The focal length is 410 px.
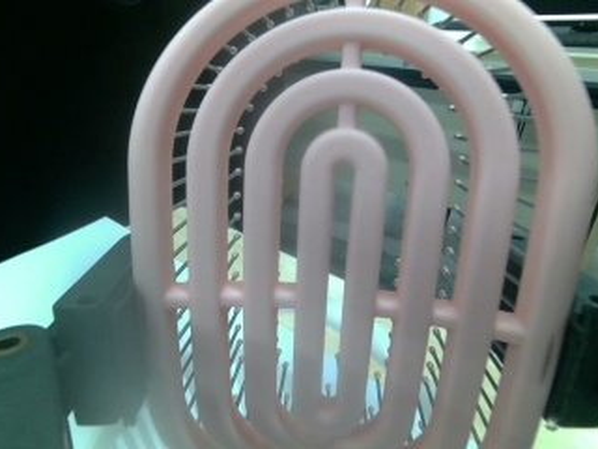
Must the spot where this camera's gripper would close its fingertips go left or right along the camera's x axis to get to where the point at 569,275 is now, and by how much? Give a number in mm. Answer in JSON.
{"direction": "right", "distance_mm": 42}

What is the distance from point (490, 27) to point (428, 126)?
0.019 m

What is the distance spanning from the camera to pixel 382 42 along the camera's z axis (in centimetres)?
7.1

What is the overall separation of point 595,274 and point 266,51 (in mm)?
1468

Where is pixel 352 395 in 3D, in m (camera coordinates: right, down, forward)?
(0.010, 0.032, 0.077)

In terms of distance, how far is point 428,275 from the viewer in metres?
0.070

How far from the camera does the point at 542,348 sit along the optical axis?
7.2cm

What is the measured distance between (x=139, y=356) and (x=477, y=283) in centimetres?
6.3

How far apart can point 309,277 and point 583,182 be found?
0.048m

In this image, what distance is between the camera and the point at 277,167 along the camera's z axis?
70 mm

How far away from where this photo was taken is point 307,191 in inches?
2.77

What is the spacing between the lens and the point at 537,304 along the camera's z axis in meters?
0.070

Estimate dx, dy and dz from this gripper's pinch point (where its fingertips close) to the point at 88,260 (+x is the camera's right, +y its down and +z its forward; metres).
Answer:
(-0.220, 0.031, 0.293)

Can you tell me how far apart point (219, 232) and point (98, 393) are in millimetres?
35

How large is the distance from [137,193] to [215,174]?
0.016 m

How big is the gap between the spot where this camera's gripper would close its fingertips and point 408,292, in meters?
0.045

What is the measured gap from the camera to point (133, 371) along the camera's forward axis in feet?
0.243

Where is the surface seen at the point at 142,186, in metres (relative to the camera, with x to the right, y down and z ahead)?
(-0.029, -0.007, 0.074)

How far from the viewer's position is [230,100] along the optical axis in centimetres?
7.0

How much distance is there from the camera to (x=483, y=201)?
6.8 centimetres

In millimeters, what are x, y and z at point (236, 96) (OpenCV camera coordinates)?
(-11, -22, 71)

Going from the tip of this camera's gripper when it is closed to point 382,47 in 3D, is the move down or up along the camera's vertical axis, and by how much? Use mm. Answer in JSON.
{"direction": "up", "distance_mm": 37}
